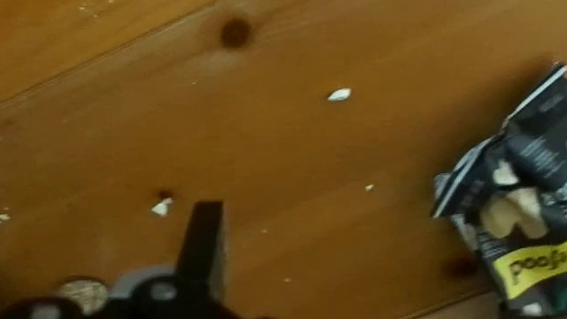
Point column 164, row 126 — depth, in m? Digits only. 0.398
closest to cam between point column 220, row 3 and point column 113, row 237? point column 220, row 3
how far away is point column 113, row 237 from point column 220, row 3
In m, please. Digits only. 0.181
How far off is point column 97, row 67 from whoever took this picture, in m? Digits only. 0.369
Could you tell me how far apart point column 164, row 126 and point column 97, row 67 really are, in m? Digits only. 0.054
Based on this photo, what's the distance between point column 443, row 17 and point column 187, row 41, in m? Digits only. 0.146
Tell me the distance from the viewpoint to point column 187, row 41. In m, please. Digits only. 0.366
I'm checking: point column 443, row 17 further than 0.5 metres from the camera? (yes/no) No.
